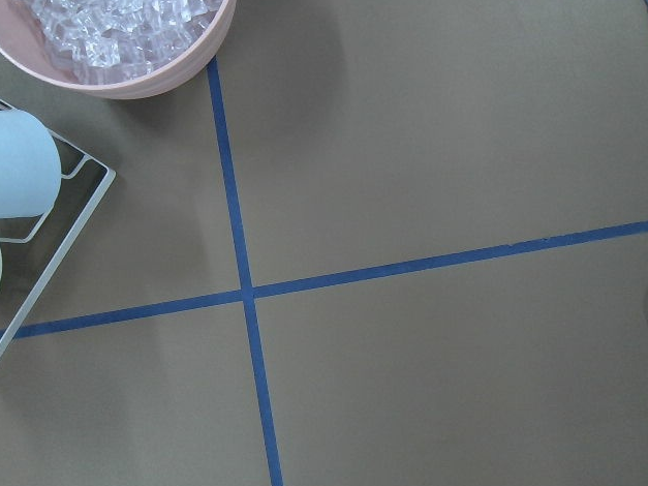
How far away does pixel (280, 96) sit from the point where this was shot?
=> 42.9 cm
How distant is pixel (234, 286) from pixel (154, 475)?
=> 17.5 cm
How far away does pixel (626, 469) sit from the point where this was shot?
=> 40.7 cm
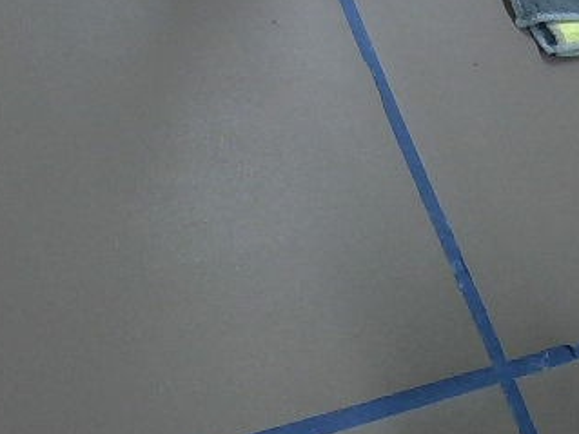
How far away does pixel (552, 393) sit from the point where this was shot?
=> 43.5 cm
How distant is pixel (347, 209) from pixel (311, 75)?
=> 8.2 cm
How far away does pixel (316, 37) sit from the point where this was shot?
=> 48.4 cm
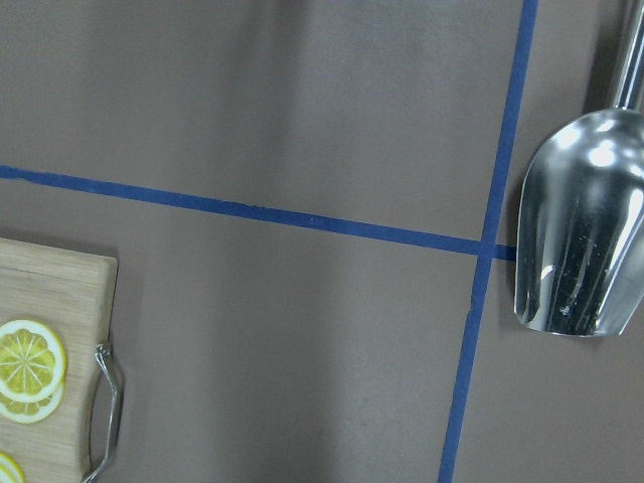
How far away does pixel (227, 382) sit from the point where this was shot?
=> 34.4 cm
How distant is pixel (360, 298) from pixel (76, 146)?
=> 23.8 cm
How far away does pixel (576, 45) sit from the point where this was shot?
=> 31.5 cm
